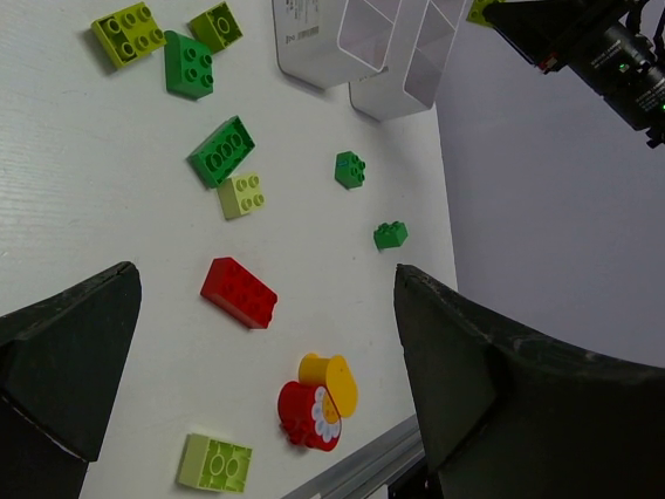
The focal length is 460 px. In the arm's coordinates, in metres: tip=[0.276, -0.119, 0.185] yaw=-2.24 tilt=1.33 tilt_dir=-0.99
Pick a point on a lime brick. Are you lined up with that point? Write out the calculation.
Lime brick: pixel (214, 462)
Where the gripper would land if lowered vertically: (23, 306)
Error right in the picture ≈ 0.139 m
Error up in the picture ≈ -0.097 m
Picture right, in the arm's axes = (cos(yaw), sin(yaw)) = (cos(-2.24), sin(-2.24)) = (-0.620, -0.784)
Picture up, in the arm's axes = (-sin(yaw), cos(yaw)) = (0.784, -0.620)
Move = error right × picture right + error up × picture up = 0.139 × (-0.620, -0.784) + (-0.097) × (0.784, -0.620) = (-0.162, -0.049) m
Target = tip + move = (0.276, -0.119) + (-0.162, -0.049) = (0.114, -0.168) m
Distance to move = √((-0.162)² + (-0.049)²) = 0.169 m
Lined up (within 0.02 m)? 0.169 ≥ 0.02, so no
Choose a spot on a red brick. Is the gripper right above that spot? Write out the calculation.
Red brick: pixel (239, 291)
Where the gripper would land if lowered vertically: (23, 306)
Error right in the picture ≈ 0.149 m
Error up in the picture ≈ 0.024 m
Picture right, in the arm's axes = (cos(yaw), sin(yaw)) = (cos(-2.24), sin(-2.24)) = (-0.620, -0.784)
Picture up, in the arm's axes = (-sin(yaw), cos(yaw)) = (0.784, -0.620)
Move = error right × picture right + error up × picture up = 0.149 × (-0.620, -0.784) + 0.024 × (0.784, -0.620) = (-0.074, -0.132) m
Target = tip + move = (0.276, -0.119) + (-0.074, -0.132) = (0.202, -0.251) m
Distance to move = √((-0.074)² + (-0.132)²) = 0.151 m
Lined up (within 0.02 m)? 0.151 ≥ 0.02, so no
